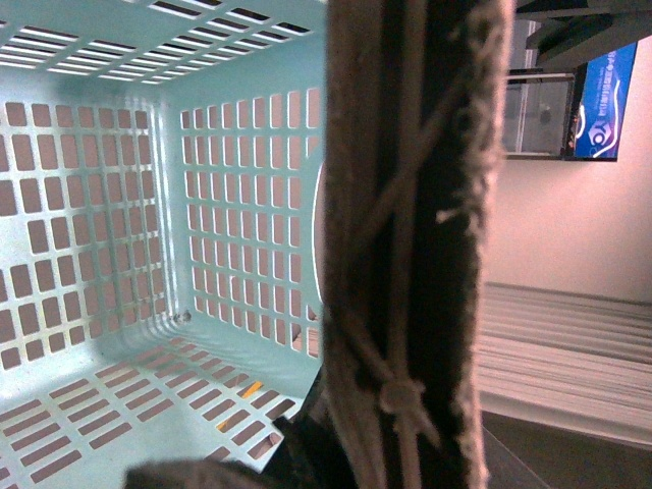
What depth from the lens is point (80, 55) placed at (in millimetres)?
217

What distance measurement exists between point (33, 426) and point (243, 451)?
138 millimetres

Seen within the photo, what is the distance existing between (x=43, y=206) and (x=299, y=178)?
170 millimetres

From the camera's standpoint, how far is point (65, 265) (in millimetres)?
285

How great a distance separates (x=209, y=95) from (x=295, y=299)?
0.516ft

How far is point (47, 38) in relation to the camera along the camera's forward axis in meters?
0.194

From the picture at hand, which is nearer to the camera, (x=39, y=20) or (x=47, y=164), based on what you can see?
(x=39, y=20)

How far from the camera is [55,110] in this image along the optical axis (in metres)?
0.261

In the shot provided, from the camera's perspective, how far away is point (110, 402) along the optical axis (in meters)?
0.276

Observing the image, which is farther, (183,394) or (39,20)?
(183,394)

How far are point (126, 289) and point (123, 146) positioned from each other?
11.3 cm

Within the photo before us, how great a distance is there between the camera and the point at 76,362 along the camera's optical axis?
30.2cm

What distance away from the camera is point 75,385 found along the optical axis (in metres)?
0.289

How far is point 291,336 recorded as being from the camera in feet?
1.012

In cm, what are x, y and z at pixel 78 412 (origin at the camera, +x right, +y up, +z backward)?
(-16.4, -10.8, -26.7)

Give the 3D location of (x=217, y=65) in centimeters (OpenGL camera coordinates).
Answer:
(-7.1, 12.1, -26.6)

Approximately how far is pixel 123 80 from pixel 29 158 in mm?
81

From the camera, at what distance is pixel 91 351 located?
0.309m

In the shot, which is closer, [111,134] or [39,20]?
[39,20]

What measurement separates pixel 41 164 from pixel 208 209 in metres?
0.113

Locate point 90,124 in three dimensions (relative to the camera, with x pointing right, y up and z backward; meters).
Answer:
(-0.163, 0.087, -0.279)
